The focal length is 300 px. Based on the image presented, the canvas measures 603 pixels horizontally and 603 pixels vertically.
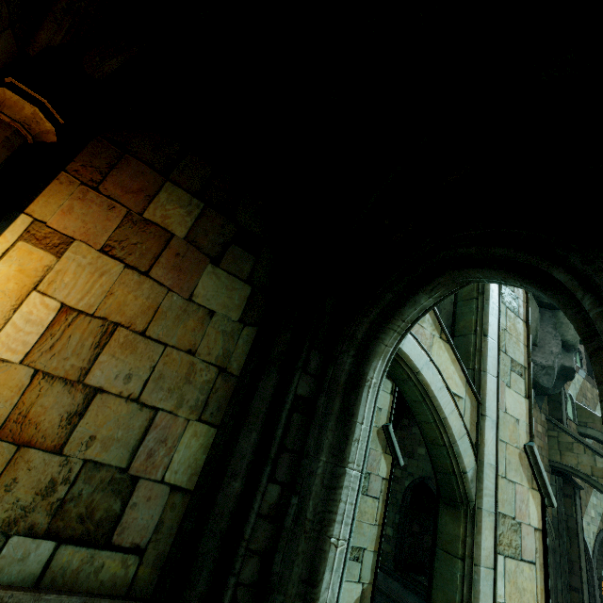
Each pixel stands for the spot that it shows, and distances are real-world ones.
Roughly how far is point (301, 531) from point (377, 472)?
7.29 m

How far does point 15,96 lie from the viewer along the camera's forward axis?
10.3 feet

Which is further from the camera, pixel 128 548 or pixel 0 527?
pixel 128 548

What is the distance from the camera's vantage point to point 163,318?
4.07 m

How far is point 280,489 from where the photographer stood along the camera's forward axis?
3730 mm

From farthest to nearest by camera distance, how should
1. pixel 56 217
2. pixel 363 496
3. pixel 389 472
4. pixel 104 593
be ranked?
pixel 389 472, pixel 363 496, pixel 56 217, pixel 104 593

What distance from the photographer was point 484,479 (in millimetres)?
5645

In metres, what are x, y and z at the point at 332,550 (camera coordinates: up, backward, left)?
(-2.75, -3.33, -0.34)

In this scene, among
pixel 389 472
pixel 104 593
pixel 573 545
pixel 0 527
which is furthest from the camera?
pixel 573 545

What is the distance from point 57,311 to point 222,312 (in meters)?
1.94

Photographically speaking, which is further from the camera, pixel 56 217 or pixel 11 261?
pixel 56 217

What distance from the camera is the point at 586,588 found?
46.3ft

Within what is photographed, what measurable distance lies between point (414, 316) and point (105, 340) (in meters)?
4.01

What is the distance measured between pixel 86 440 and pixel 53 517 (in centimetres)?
73

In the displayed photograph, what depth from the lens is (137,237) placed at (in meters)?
4.13

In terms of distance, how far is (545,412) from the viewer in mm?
18094

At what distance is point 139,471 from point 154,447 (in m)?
0.28

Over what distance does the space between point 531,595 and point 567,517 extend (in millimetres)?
14566

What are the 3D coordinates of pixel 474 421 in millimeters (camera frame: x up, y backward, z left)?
(-2422, -6078, -3485)

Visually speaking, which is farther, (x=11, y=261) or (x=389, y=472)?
(x=389, y=472)

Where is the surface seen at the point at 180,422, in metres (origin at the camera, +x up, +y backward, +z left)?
(-1.57, -3.90, 1.57)

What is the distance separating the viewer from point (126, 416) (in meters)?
3.61

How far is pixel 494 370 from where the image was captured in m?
6.69
